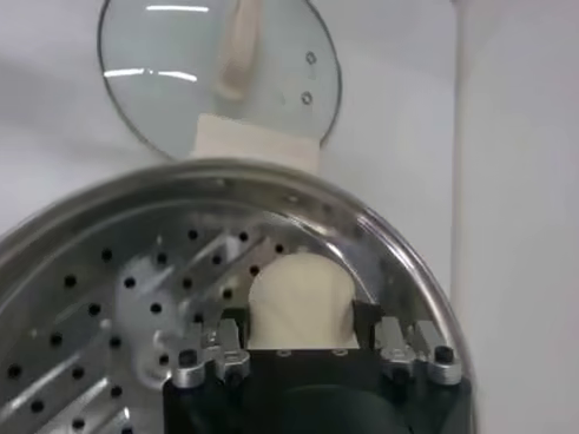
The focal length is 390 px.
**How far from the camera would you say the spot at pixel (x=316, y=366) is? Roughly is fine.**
6 inches.

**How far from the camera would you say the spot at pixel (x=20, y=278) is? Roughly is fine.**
8 inches.

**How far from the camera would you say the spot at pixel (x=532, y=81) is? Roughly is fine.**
19 inches.

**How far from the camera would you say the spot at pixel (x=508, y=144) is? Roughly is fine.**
20 inches.

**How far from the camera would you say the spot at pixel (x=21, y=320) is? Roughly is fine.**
8 inches.

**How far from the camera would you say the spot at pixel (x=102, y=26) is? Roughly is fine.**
16 inches.

